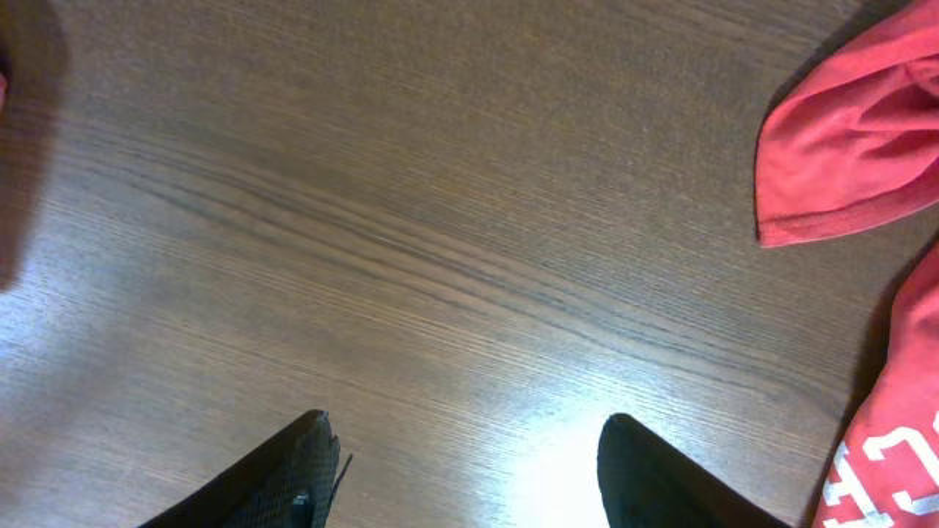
**Question:** Please say whether the red cloth located at <848, 138> lies to the right of the robot's hand. (yes/no)
**Answer:** yes

**Question:** Along the approach direction, how far is the red cloth located at <848, 138> past the fingertips, in cm? Number only.
**Answer:** 17.7

**Question:** Up or down, going by the wrist camera, to point the end effector at the red cloth located at <848, 138>?
**Answer:** up

